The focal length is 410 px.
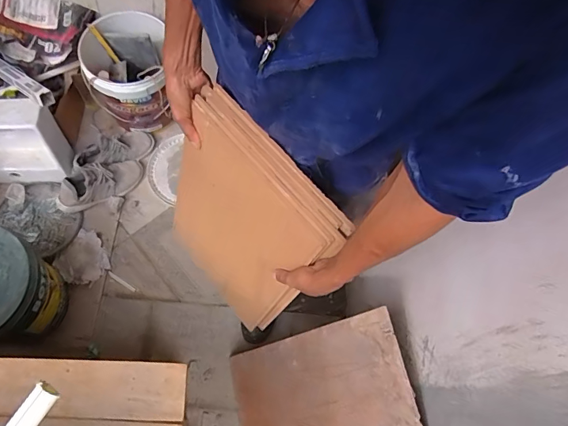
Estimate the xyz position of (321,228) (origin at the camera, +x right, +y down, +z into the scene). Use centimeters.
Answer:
(5.0, 2.1, 56.3)

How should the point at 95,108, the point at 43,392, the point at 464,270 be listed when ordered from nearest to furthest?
the point at 43,392, the point at 464,270, the point at 95,108

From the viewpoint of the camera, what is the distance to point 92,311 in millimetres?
1232

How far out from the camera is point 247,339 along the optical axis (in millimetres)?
1259

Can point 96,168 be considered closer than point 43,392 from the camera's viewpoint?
No

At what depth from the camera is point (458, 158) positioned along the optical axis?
306mm

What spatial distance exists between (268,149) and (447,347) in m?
0.42

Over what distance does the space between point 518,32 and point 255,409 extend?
3.775 feet

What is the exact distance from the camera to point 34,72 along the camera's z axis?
1.31m

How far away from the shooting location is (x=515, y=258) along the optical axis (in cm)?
53.4

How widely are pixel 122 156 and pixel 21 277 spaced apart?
22.51 inches

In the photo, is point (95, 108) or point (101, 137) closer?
point (101, 137)

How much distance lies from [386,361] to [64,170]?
1.17 metres

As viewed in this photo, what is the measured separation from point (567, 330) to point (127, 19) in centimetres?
140.1

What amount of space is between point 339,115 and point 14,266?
0.98 metres

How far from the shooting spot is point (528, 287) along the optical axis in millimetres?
500

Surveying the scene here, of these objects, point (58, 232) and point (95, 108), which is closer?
point (58, 232)

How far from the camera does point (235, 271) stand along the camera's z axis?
2.679 ft

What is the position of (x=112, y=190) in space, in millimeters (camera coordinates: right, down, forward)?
(-588, -76, 1363)

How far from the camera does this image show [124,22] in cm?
130.7

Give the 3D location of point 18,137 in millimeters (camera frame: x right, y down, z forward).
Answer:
(-929, -265, 1365)

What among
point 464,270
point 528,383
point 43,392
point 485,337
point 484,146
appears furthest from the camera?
point 464,270

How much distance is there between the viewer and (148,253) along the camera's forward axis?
1.35m
